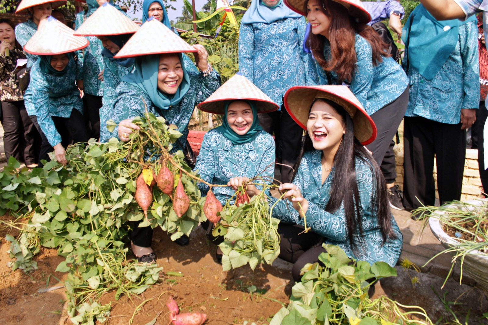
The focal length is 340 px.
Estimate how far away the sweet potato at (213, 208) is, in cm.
193.8
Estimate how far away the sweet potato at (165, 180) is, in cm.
187.5
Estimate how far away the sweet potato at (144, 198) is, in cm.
194.1
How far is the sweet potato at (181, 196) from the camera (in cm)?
189.5
